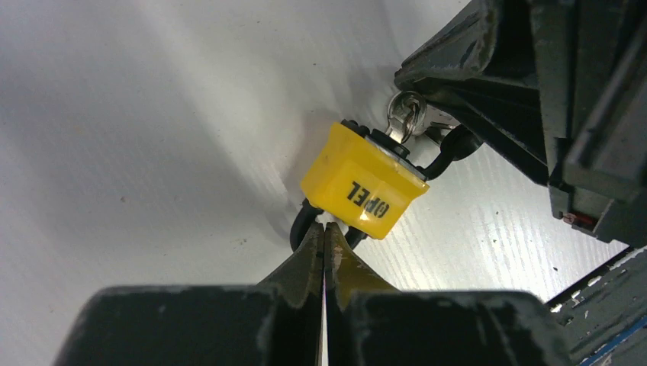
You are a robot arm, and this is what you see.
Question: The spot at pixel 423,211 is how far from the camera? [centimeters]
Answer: 17.6 centimetres

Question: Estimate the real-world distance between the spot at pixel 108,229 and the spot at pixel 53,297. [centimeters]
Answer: 3.8 centimetres

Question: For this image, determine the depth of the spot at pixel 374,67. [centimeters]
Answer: 15.3 centimetres

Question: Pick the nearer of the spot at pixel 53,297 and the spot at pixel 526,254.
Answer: the spot at pixel 53,297

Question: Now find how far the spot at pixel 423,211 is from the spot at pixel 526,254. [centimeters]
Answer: 8.1 centimetres

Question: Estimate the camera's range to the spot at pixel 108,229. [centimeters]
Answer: 13.8 centimetres

